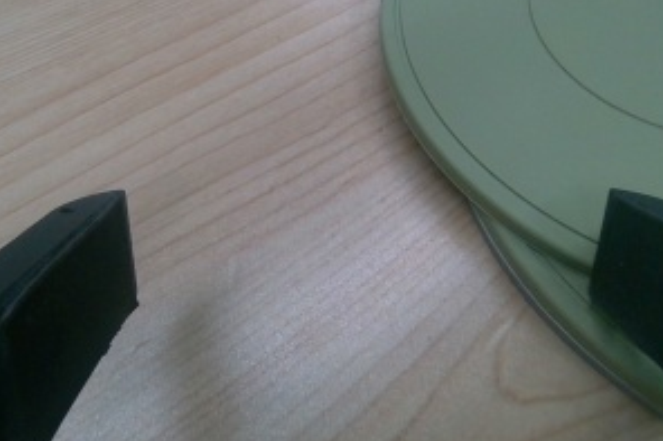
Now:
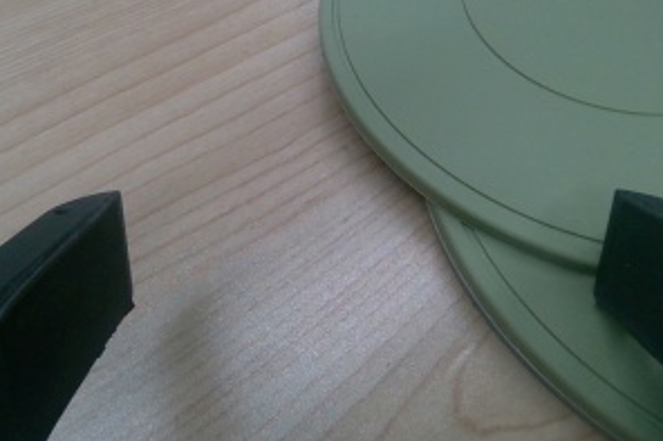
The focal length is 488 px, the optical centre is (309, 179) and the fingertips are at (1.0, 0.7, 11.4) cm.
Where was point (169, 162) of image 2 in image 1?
[206, 144]
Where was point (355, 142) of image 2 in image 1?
[391, 123]
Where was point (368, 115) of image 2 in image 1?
[411, 94]
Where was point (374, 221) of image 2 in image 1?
[411, 200]
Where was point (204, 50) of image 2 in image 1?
[237, 35]
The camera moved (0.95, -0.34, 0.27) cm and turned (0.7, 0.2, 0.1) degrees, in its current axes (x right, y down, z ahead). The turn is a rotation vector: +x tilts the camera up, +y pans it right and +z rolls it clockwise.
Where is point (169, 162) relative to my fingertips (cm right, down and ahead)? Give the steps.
In image 1: (206, 144)
Lens distortion: small
Without the rotation = (206, 144) rotated by (-0.7, -0.2, -0.1) degrees = (204, 150)
Shift in x = 204 - 169 = 35 px
Pixels from centre = 204 - 309 = -105 px
Depth = (focal length × move right - pixels from centre × move ahead) / shift = (488 × 0.95 - (-105) × 0.27) / 35 = (463.6 - (-28.35)) / 35 = 491.95 / 35 = 14.1 cm
Right of the camera = (x - centre x) × depth / focal length = (169 - 309) × 14.1 / 488 = -4.0 cm
Down from the camera = (y - centre y) × depth / focal length = (162 - 179) × 14.1 / 488 = -0.5 cm
From the fingertips = (right, down, depth) - fingertips = (-4.0, -0.5, 14.1) - (1.0, 0.7, 11.4) = (-5.0, -1.2, 2.7) cm
Between the fingers? no
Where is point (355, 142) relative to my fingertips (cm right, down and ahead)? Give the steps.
In image 1: (391, 123)
Lens distortion: small
Without the rotation = (391, 123) rotated by (-0.7, -0.2, -0.1) degrees = (389, 129)
Shift in x = 389 - 355 = 34 px
Pixels from centre = 389 - 309 = 80 px
Depth = (focal length × move right - pixels from centre × move ahead) / shift = (488 × 0.95 - 80 × 0.27) / 34 = (463.6 - 21.6) / 34 = 442 / 34 = 13.0 cm
Right of the camera = (x - centre x) × depth / focal length = (355 - 309) × 13.0 / 488 = 1.2 cm
Down from the camera = (y - centre y) × depth / focal length = (142 - 179) × 13.0 / 488 = -1.0 cm
From the fingertips = (right, down, depth) - fingertips = (1.2, -1.0, 13.0) - (1.0, 0.7, 11.4) = (0.2, -1.7, 1.6) cm
Between the fingers? no
